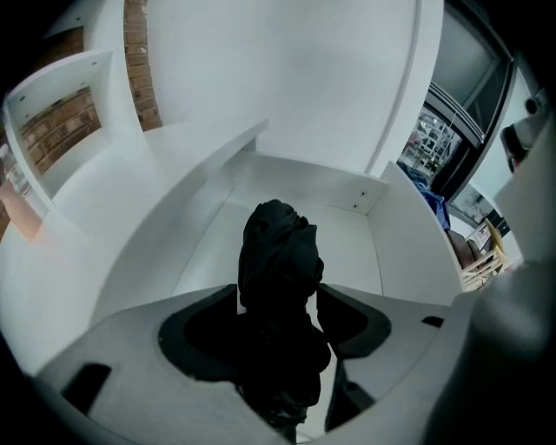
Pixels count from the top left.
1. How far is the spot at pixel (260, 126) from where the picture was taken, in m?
0.180 m
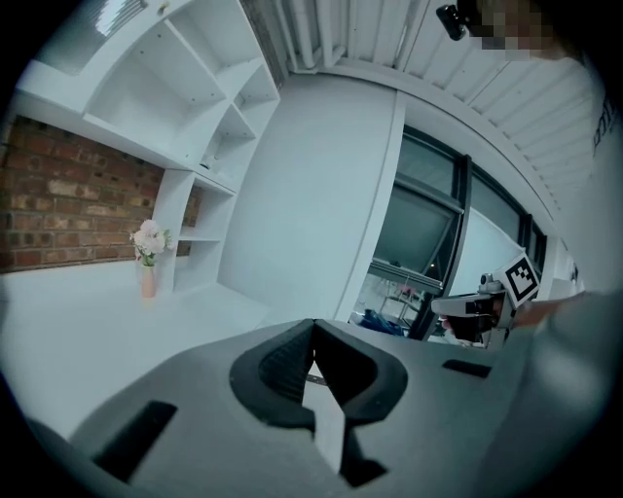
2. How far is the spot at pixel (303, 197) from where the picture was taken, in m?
0.976 m
